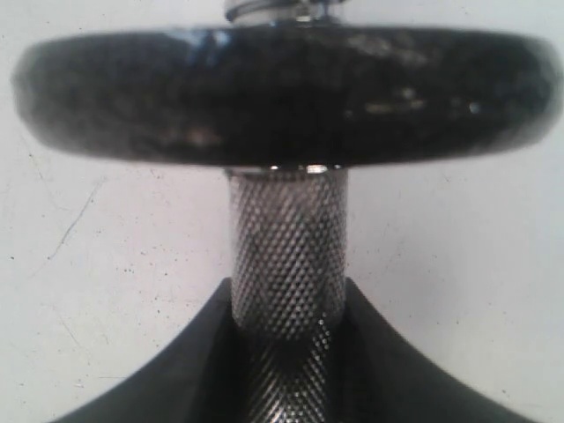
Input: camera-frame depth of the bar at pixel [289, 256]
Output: about 87 mm
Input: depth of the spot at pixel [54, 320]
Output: about 193 mm
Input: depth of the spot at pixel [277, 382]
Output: about 88 mm
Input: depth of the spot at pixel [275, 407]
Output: about 88 mm
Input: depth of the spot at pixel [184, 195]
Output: about 185 mm
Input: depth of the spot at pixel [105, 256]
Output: about 191 mm
